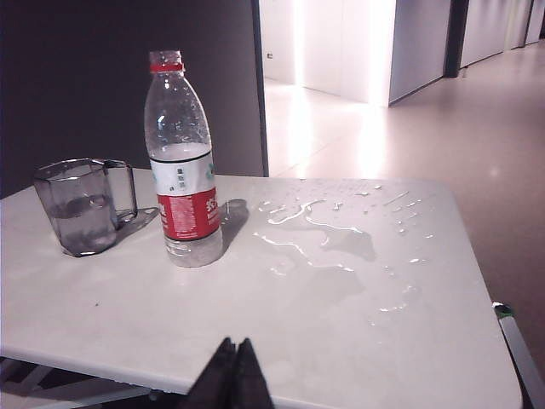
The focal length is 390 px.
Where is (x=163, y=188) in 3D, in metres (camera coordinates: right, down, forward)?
(-0.116, -0.015, 0.397)

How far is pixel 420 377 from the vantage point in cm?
29.4

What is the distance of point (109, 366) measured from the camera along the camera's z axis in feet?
1.038

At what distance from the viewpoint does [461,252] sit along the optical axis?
45.2 centimetres

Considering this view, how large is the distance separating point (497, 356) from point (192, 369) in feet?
0.796

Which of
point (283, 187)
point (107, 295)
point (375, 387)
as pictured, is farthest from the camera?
point (283, 187)

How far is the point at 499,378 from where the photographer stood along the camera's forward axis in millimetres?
289

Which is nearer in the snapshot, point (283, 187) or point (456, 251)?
point (456, 251)

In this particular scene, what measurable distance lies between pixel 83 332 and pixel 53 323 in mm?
37

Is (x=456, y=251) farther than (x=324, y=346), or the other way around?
(x=456, y=251)

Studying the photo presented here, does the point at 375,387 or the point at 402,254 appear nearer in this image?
the point at 375,387

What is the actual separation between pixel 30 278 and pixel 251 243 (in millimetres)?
254

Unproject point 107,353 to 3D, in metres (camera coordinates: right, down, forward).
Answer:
(-0.144, 0.127, 0.330)

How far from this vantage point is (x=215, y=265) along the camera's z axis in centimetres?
44.6

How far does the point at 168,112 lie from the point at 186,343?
0.212 metres

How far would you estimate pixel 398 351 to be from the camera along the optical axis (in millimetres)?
318

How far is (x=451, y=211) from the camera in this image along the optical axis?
550 mm

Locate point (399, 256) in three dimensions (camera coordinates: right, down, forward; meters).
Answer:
(0.141, 0.062, 0.447)

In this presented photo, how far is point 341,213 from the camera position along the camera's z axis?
1.832ft

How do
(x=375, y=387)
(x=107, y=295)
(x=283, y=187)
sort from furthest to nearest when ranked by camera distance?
(x=283, y=187) → (x=107, y=295) → (x=375, y=387)

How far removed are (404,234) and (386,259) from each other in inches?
2.66

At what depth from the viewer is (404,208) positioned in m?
0.565

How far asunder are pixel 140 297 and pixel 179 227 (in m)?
0.080
